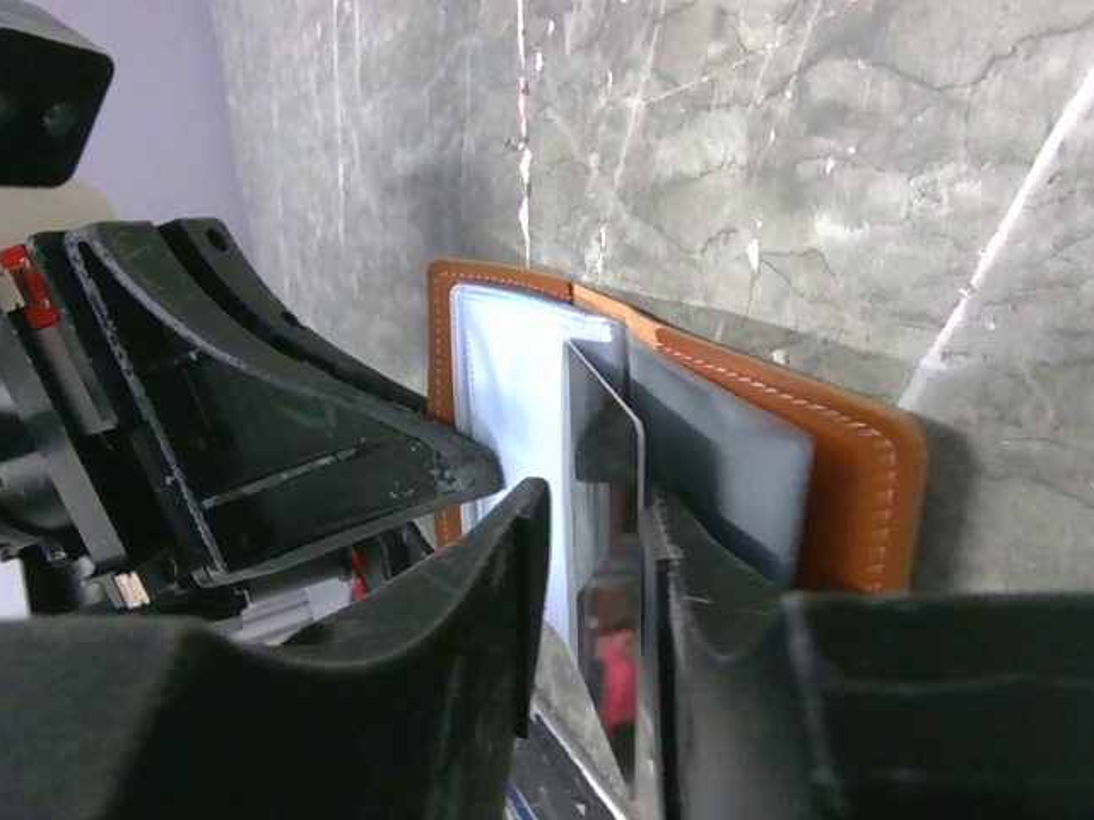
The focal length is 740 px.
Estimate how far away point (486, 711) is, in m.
0.10
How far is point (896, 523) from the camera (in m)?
0.11
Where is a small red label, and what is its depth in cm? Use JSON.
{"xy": [40, 315], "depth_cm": 18.2}
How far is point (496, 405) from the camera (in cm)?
20.0
